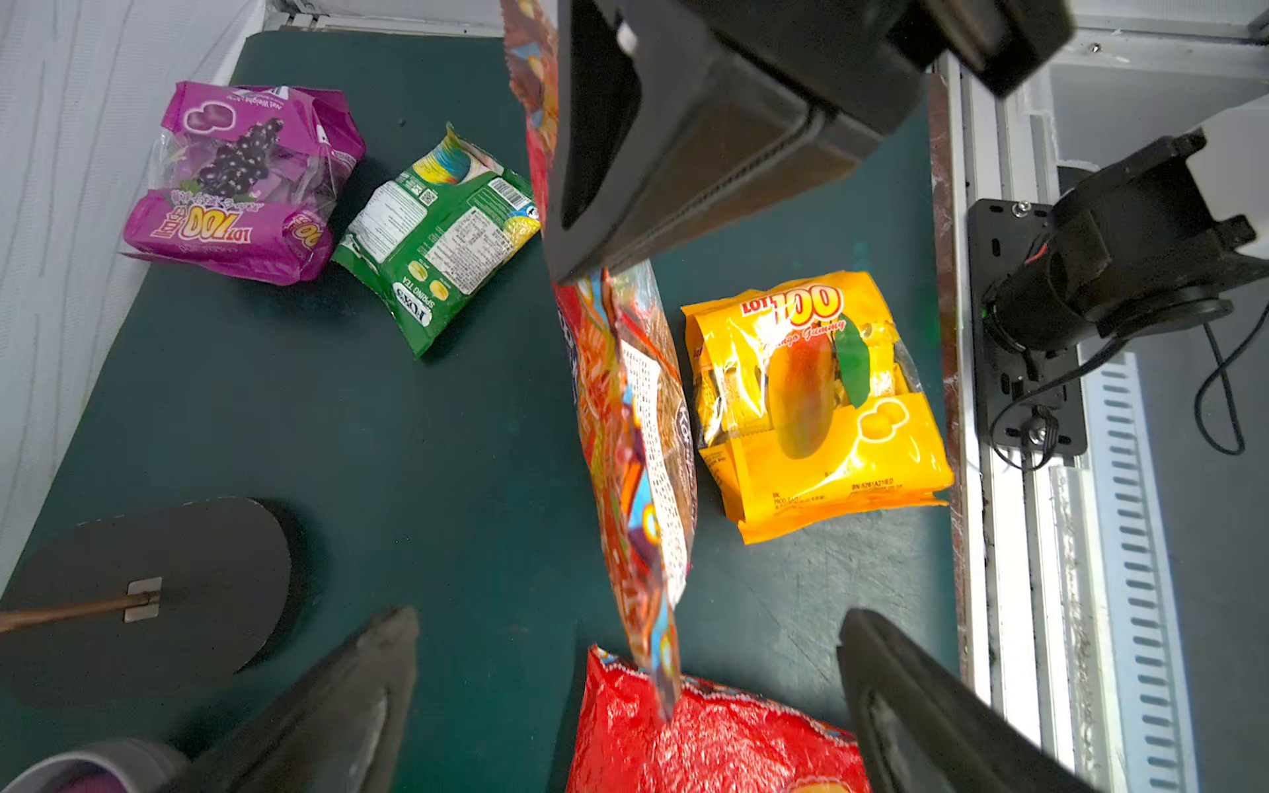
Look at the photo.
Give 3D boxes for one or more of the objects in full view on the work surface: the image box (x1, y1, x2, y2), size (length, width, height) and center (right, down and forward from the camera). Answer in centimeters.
1. green snack bag: [332, 126, 541, 356], [15.8, 11.6, 3.3], [-16.4, -12.7, 37.5] cm

